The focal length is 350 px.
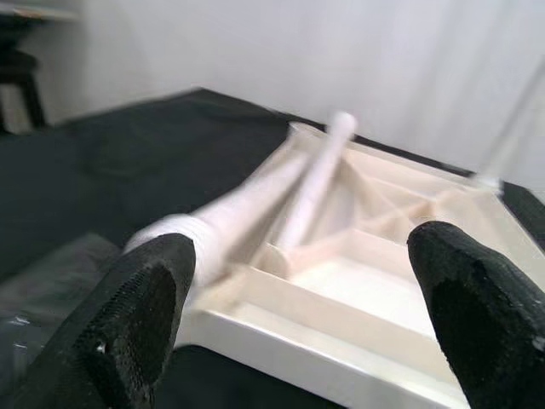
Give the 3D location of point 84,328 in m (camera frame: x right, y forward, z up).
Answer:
(-0.033, 0.061, -0.023)

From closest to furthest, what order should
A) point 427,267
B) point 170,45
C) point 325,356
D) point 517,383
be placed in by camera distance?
point 517,383 < point 427,267 < point 325,356 < point 170,45

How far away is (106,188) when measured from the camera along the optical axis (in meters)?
0.340

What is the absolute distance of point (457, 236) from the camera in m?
0.084

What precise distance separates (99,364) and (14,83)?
98.6 cm

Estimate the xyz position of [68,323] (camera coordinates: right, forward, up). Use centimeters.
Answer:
(-3.8, 6.3, -2.3)

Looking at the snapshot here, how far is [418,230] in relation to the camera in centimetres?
9.8

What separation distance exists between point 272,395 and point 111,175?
28.4 cm

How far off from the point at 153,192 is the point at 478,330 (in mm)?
330

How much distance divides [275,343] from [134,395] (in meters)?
0.120

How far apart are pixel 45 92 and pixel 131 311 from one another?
1.055 metres

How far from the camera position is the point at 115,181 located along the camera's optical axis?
0.355m

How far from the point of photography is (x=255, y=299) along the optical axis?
210mm

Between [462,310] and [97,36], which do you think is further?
[97,36]

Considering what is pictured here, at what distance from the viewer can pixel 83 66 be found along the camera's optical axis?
840 millimetres

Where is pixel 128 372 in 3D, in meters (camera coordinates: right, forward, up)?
(-0.027, 0.064, -0.032)

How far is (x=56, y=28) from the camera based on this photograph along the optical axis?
2.679ft

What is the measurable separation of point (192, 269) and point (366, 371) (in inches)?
4.72

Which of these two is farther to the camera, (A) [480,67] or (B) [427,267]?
(A) [480,67]

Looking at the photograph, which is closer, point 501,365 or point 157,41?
point 501,365

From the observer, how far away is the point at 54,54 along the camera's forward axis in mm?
844

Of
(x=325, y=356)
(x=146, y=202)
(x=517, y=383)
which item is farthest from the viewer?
(x=146, y=202)

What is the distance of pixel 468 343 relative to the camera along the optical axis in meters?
0.071
